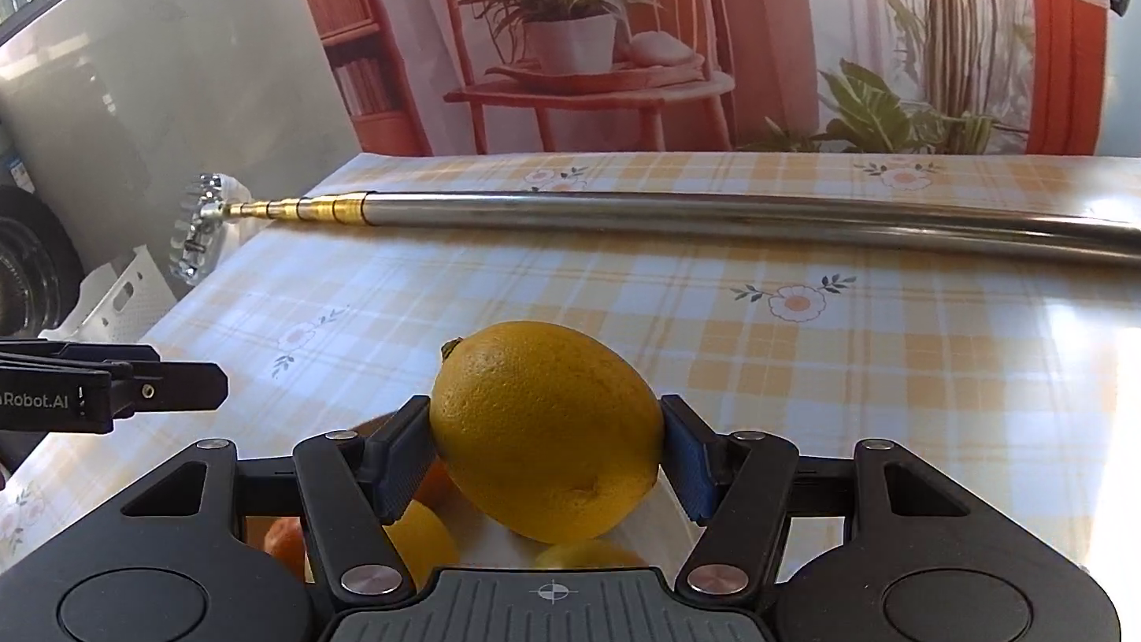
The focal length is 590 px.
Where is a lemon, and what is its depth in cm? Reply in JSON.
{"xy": [544, 424], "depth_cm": 11.2}
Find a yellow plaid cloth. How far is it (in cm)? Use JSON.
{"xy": [1047, 385], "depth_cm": 19.4}
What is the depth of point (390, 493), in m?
0.094
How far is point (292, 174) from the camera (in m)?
1.310
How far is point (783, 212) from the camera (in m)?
0.323
